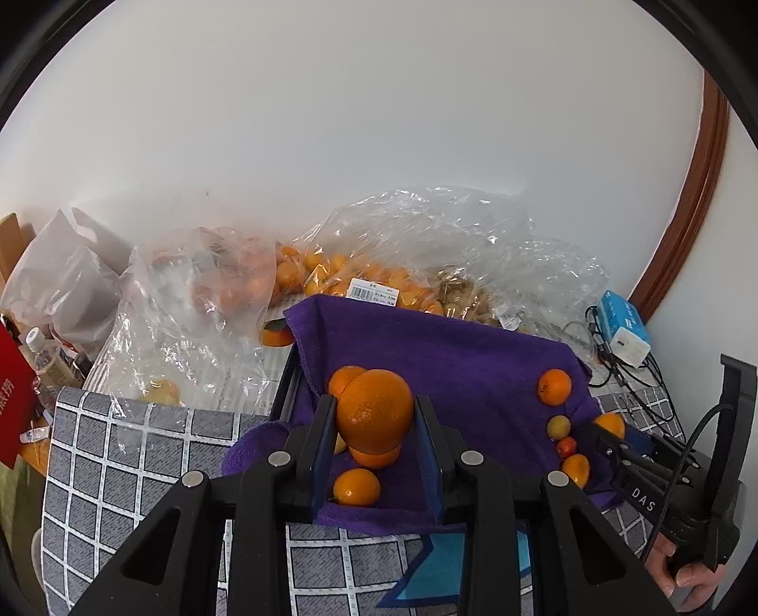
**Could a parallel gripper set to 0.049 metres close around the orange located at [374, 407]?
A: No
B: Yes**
B: Yes

